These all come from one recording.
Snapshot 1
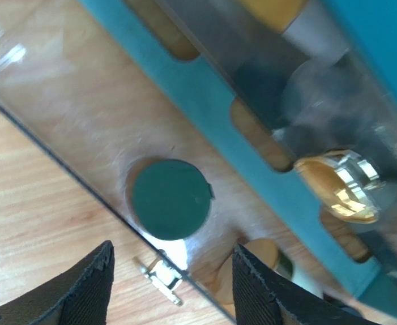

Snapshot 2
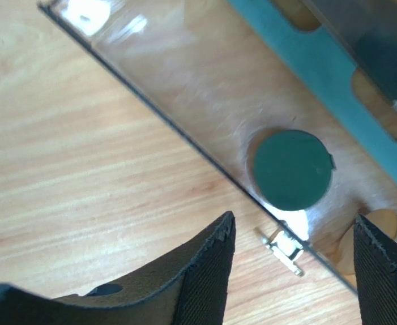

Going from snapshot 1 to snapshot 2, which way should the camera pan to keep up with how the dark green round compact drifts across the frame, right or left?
right
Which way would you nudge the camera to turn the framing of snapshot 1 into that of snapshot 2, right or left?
left
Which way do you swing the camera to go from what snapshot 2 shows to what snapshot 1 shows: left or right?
right
